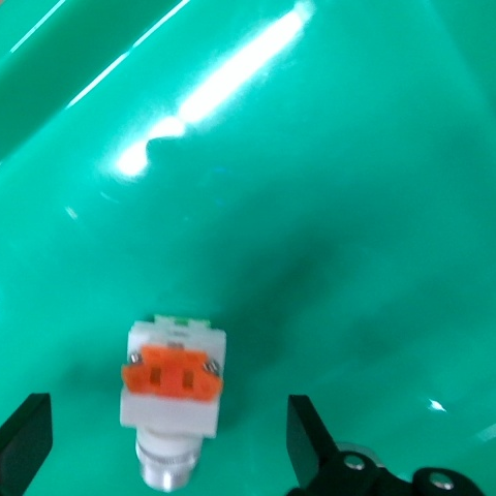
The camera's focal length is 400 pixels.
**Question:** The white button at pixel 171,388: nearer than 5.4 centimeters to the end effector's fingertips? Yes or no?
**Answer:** yes

